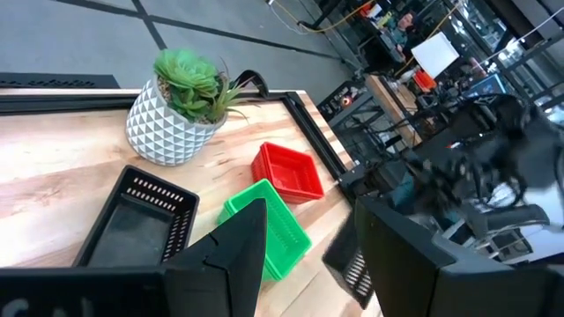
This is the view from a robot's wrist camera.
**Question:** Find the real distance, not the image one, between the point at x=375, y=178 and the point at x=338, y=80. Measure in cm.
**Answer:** Around 397.7 centimetres

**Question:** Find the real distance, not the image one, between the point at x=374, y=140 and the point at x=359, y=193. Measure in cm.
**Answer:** Around 245.4 centimetres

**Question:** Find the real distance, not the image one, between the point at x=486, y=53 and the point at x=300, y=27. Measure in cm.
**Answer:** Around 278.8 centimetres

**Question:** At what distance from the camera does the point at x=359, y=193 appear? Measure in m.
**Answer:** Around 0.851 metres

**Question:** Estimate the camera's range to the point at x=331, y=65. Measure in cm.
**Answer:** Around 468.8 centimetres

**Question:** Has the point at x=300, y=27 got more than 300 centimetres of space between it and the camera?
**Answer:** Yes

